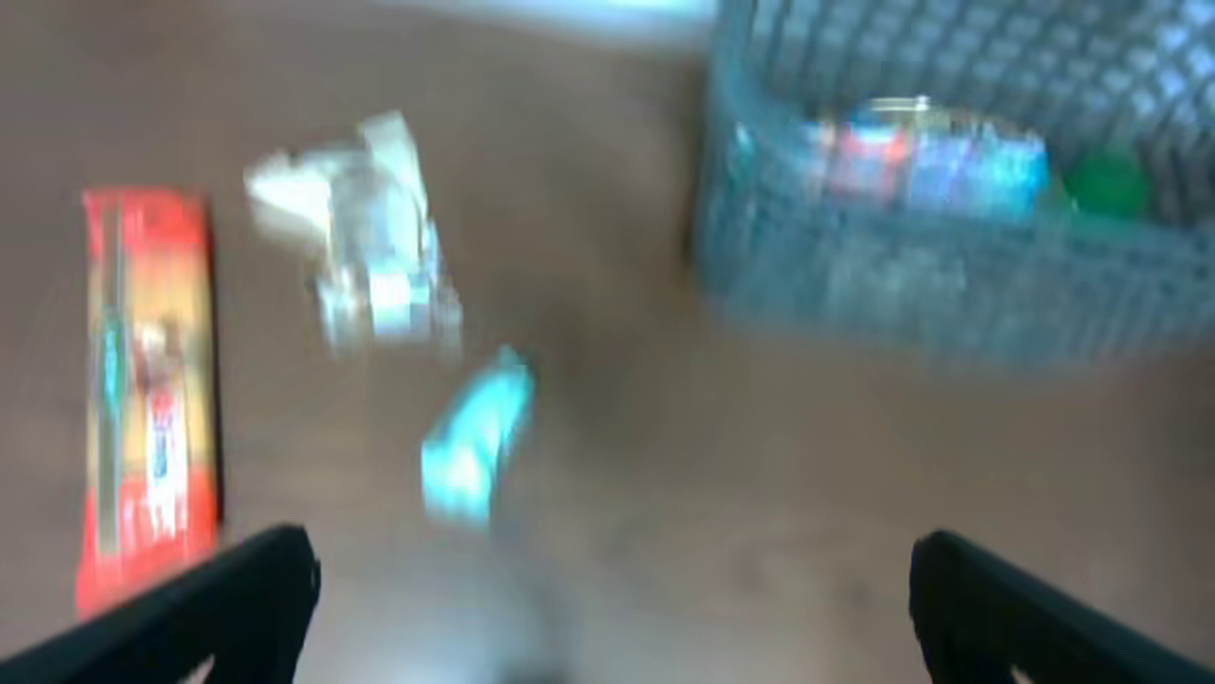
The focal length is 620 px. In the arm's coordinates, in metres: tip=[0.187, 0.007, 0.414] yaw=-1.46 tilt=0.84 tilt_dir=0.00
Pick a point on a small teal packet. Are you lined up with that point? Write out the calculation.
Small teal packet: pixel (469, 443)
Where the gripper would land, going straight down: (542, 581)
Offset right in the picture ≈ -0.063 m
Offset up in the picture ≈ 0.102 m
Picture right, in the arm's axes = (cos(yaw), sin(yaw)) = (cos(-1.46), sin(-1.46)) = (0.111, -0.994)
Picture up, in the arm's axes = (-sin(yaw), cos(yaw)) = (0.994, 0.111)
Move = offset right · picture right + offset up · picture up = -0.063 · (0.111, -0.994) + 0.102 · (0.994, 0.111) = (0.094, 0.074) m
Target = tip + move = (0.187, 0.007) + (0.094, 0.074) = (0.281, 0.081) m
Distance to move = √(0.094² + 0.074²) = 0.120 m
Lined up (within 0.02 m)? 0.120 ≥ 0.02, so no
